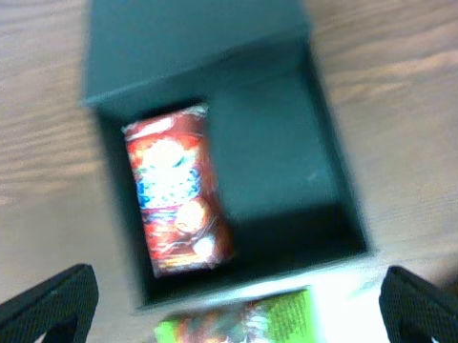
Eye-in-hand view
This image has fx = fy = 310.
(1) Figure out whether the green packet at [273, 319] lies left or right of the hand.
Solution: Right.
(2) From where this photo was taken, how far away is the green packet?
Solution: 0.294 metres.
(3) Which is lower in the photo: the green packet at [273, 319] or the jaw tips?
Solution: The green packet at [273, 319].
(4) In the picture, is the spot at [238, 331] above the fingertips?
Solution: No.
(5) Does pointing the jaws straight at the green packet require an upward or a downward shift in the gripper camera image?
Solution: Down.
